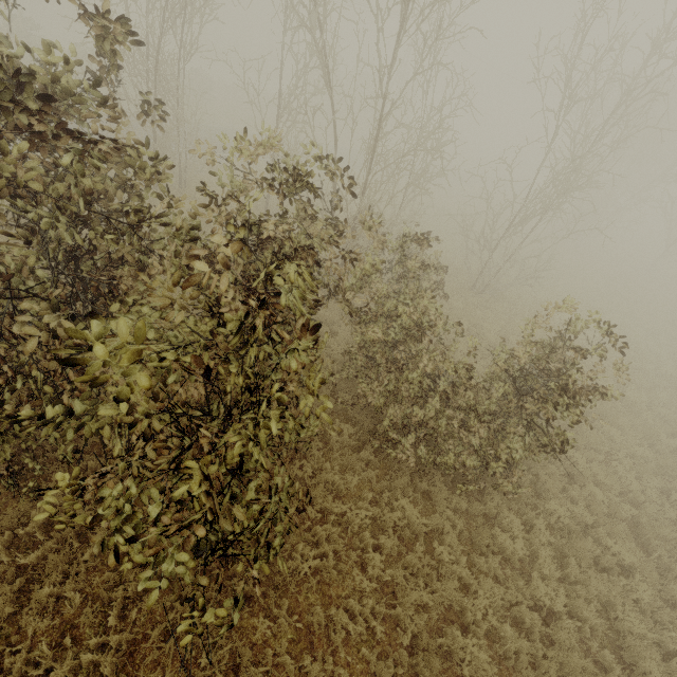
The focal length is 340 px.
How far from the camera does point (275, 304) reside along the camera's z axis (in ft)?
10.4

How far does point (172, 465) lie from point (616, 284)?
97.2ft

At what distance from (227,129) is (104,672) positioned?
1266 inches

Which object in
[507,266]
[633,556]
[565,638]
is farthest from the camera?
[507,266]

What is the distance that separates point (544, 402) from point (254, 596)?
6.12 meters

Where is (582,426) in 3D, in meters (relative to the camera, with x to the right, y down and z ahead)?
(8.18, 2.96, 11.36)

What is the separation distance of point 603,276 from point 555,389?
2463cm

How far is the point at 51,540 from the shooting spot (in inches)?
221

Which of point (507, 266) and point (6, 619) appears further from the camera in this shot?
point (507, 266)

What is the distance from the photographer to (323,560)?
6.70 meters

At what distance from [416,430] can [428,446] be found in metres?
0.96

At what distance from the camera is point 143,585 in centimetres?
292

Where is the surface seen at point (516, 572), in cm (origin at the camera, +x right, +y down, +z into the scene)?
(395, 519, 749)

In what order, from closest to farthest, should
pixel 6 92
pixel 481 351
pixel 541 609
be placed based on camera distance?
1. pixel 6 92
2. pixel 541 609
3. pixel 481 351

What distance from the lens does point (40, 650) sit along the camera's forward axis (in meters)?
4.90

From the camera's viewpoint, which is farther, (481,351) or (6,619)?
(481,351)

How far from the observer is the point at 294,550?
261 inches

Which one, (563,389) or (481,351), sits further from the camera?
(481,351)

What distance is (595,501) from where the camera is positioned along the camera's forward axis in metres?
8.81

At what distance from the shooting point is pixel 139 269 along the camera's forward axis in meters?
5.63

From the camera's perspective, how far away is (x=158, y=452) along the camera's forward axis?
353 centimetres

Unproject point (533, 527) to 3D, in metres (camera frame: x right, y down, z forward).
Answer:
(4.86, 4.70, 8.42)
